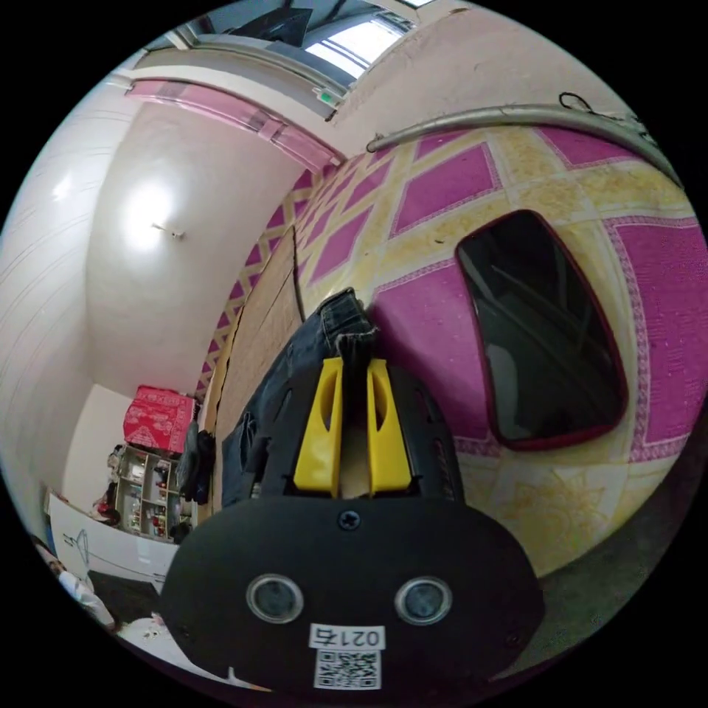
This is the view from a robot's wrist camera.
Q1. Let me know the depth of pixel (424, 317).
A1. 201 millimetres.

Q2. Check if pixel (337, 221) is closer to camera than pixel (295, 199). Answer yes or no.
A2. Yes.

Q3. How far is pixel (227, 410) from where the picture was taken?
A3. 833 millimetres.

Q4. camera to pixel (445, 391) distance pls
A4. 155 millimetres.

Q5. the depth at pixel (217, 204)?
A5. 1252 millimetres.

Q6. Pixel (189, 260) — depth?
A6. 1482 millimetres.

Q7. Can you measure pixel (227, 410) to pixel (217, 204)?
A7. 1724 millimetres.

